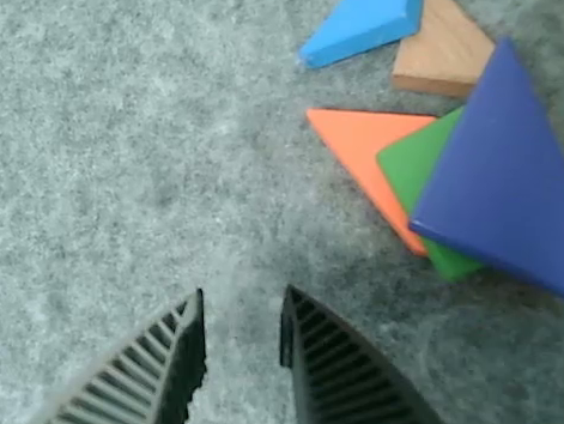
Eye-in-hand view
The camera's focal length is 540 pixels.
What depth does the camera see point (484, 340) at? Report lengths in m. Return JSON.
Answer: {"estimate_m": 0.137}
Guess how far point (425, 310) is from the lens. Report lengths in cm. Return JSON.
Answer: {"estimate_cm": 14.2}
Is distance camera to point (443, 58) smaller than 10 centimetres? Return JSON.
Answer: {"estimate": false}
